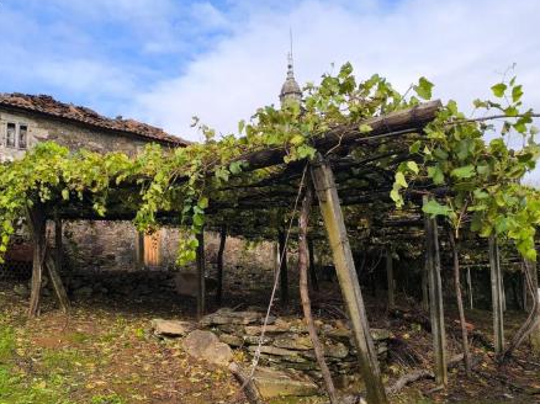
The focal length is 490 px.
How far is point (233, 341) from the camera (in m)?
7.207
